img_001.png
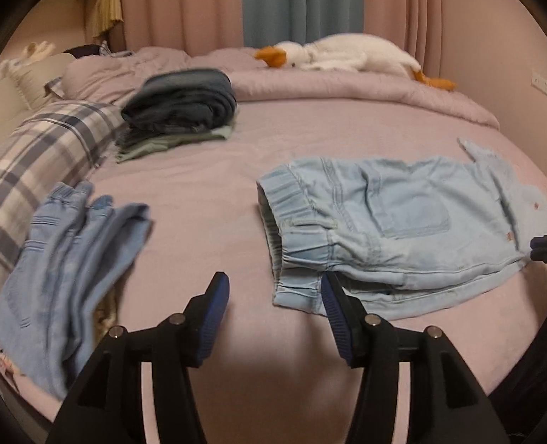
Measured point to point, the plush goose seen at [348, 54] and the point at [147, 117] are 70.3 centimetres apart.
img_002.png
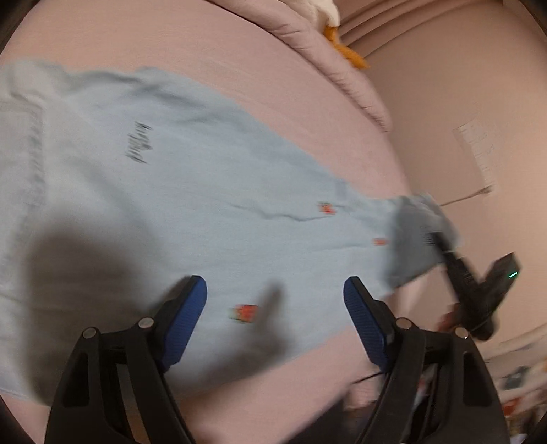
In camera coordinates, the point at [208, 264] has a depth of 12.3 centimetres.
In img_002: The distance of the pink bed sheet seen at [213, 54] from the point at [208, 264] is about 25.4 centimetres.
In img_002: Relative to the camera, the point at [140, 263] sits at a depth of 9.8 centimetres.
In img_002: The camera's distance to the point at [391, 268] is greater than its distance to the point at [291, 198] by 10.8 centimetres.
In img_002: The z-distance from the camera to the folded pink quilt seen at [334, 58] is 47.0 centimetres.
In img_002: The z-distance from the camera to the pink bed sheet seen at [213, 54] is 20.7 centimetres.
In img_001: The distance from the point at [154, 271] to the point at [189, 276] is 3.8 centimetres.
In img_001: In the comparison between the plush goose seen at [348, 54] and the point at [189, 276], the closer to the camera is the point at [189, 276].
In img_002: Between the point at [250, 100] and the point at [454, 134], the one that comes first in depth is the point at [250, 100].
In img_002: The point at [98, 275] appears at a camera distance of 7.9 centimetres.
